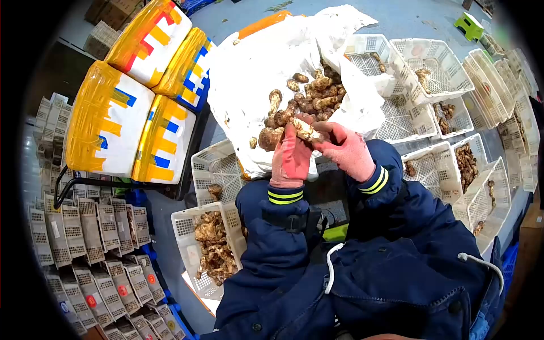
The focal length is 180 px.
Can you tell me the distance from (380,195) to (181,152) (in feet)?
3.135

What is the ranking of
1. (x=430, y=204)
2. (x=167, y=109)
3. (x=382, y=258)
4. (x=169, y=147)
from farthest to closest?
1. (x=169, y=147)
2. (x=167, y=109)
3. (x=430, y=204)
4. (x=382, y=258)

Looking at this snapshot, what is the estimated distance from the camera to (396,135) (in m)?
0.811

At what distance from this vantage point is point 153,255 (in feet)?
3.358

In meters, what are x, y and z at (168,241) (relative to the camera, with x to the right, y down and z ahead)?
(-0.937, 0.579, 1.084)

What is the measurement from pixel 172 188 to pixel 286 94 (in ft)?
2.634

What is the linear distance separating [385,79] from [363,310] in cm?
93.0

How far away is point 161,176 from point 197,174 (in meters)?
0.226

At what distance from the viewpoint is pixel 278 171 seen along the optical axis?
1.053 feet

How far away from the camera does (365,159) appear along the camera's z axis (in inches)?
11.05

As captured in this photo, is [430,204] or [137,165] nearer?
[430,204]

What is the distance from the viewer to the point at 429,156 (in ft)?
2.437

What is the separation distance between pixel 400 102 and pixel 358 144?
85.0cm

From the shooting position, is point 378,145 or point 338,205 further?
point 338,205

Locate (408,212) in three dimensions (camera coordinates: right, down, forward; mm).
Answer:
(229, 79, 257)

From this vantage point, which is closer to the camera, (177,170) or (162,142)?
(162,142)

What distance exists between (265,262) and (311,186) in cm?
62.6

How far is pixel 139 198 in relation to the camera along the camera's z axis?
108.6 cm

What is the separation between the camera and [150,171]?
659mm

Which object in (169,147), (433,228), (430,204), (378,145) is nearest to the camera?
(433,228)

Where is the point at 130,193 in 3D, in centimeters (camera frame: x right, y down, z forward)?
(-133.6, 20.0, 105.4)

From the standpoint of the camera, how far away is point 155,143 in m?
0.664

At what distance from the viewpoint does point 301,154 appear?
363 mm
